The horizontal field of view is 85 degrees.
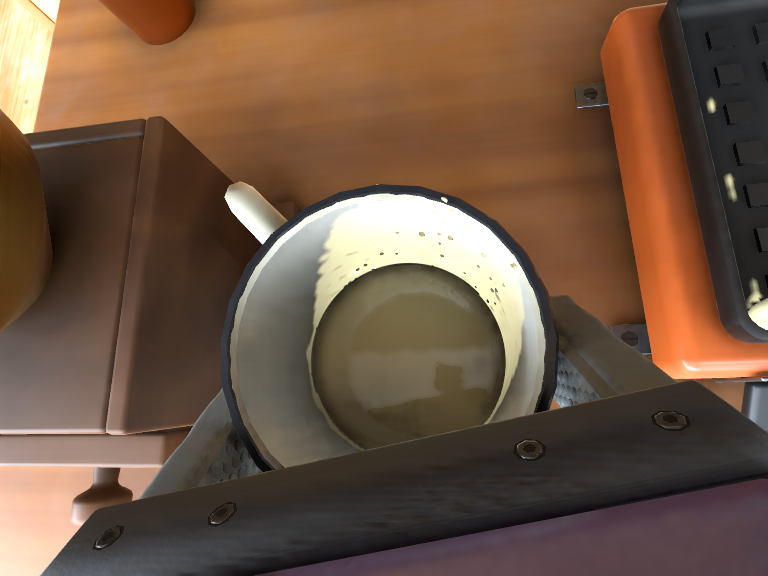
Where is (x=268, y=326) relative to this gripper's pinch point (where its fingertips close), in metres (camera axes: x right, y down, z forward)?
(-0.046, -0.004, -0.044)

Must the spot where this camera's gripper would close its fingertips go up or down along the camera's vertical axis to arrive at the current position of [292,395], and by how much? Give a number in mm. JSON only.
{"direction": "down", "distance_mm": 22}

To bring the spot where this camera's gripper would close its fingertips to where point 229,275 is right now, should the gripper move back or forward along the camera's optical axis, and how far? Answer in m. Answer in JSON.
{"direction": "forward", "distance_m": 0.023}

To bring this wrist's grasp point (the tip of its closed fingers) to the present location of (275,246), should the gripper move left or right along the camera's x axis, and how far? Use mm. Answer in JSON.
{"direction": "left", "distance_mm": 39}

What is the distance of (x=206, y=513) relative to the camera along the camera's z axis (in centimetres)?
7.0

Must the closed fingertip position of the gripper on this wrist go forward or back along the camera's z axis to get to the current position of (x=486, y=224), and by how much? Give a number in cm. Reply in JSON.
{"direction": "back", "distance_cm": 6.9}

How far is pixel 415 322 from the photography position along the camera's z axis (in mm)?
185

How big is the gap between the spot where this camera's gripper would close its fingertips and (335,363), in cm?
3.3

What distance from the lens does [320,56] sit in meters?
0.295

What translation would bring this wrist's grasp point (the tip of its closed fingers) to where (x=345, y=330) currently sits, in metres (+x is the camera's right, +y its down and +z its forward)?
(-0.024, 0.002, 0.004)

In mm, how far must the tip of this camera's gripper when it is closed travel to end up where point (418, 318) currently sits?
9

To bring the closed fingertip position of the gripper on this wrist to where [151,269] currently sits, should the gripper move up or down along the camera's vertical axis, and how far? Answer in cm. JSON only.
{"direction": "up", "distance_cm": 2.4}

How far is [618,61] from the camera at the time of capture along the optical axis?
21.7 centimetres

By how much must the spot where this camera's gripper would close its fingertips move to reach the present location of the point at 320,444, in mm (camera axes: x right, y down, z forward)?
(-29, 37, -38)

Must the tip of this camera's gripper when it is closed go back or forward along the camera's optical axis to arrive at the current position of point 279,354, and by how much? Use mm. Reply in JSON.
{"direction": "back", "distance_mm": 34}

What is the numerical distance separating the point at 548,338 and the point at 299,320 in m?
0.096

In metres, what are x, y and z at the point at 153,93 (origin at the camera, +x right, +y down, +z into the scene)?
(-0.172, -0.145, 0.312)

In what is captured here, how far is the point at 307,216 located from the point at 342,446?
0.296ft

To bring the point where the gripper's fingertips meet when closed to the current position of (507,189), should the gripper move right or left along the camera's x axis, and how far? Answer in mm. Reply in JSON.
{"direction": "right", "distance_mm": 67}
